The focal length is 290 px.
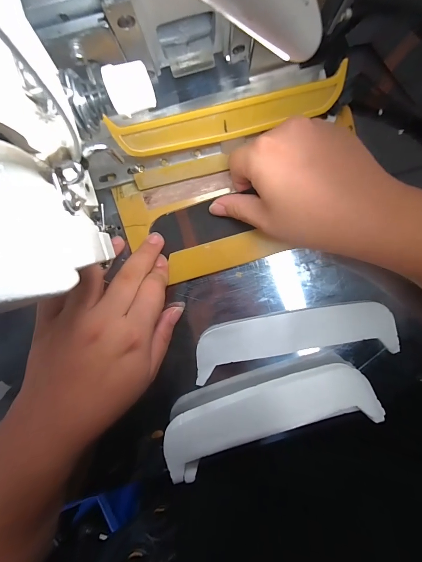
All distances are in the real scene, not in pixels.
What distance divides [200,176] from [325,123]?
113 millimetres

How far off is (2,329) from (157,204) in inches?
7.86

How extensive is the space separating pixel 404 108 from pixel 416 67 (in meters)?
0.031

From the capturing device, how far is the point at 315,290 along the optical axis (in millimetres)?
275

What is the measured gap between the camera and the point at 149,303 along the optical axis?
231mm

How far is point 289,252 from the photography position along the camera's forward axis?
0.269 m

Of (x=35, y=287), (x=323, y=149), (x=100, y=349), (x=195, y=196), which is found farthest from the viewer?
(x=195, y=196)

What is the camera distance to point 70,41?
0.155 metres

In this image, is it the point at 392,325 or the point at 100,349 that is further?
the point at 392,325

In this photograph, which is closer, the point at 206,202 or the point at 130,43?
the point at 130,43

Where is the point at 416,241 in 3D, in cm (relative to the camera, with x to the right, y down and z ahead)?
(16.1, -3.1, 21.5)

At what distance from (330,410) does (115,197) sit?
0.899ft

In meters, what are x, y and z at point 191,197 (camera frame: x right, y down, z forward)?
(-0.017, -0.076, 0.258)

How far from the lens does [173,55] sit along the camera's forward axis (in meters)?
0.209

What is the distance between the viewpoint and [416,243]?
21.7cm

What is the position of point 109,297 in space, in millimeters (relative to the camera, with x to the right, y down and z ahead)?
(-77, 12, 226)

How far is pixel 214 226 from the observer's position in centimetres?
26.3

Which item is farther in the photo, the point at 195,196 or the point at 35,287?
the point at 195,196

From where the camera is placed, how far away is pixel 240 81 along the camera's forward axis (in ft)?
0.764

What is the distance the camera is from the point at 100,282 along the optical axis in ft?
0.753

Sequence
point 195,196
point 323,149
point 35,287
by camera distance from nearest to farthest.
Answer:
point 35,287, point 323,149, point 195,196

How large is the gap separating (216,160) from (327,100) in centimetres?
10.1

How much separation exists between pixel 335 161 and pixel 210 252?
0.421 feet
